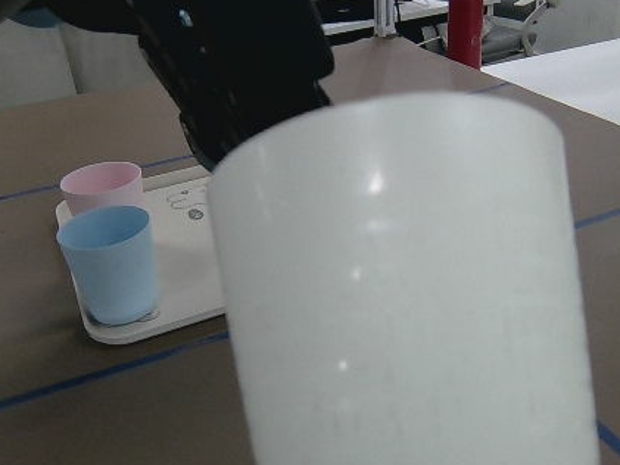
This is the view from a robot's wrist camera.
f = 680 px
Looking at this photo, what's the depth of the point at (420, 405)? Reply in plain English. Close to 121 millimetres.
Estimate how far the point at (592, 258) lies from the point at (551, 322) in the physical scene. Reply in plain English. Roughly 532 millimetres in a straight line.
Say whether the point at (551, 322) is located less than 300 millimetres from the camera that shot this. (Y/N) Y
